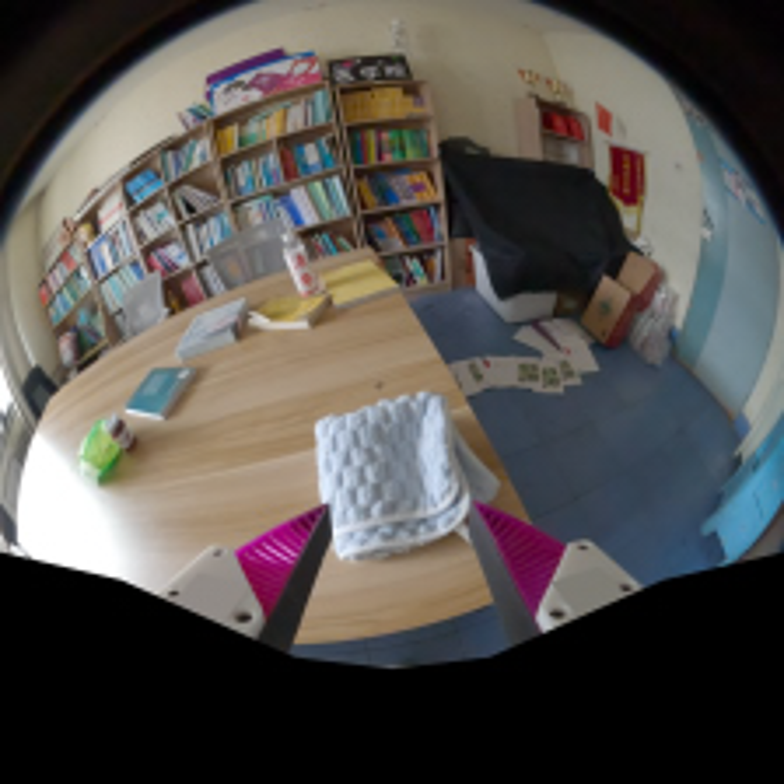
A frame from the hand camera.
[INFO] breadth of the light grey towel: 7.6 inches
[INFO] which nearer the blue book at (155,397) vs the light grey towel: The light grey towel
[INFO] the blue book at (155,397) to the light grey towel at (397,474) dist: 27.3 inches
